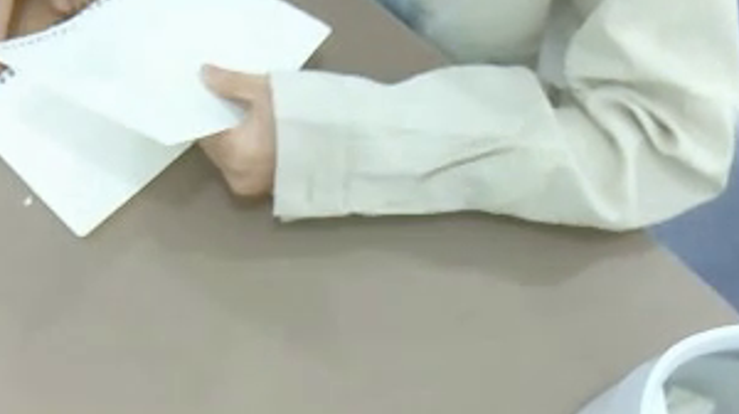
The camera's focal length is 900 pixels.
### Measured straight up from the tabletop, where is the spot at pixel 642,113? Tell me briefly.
Its height is 78 mm.

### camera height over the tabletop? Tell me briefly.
It's 533 mm up.

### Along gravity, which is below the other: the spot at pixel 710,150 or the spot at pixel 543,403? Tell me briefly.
It's the spot at pixel 543,403.

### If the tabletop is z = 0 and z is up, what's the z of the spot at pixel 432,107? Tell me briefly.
Its height is 63 mm.

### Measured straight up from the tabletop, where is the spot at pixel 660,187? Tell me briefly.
It's 51 mm up.

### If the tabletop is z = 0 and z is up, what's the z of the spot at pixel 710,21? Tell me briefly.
Its height is 122 mm.

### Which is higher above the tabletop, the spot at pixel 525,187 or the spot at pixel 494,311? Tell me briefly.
The spot at pixel 525,187 is higher.

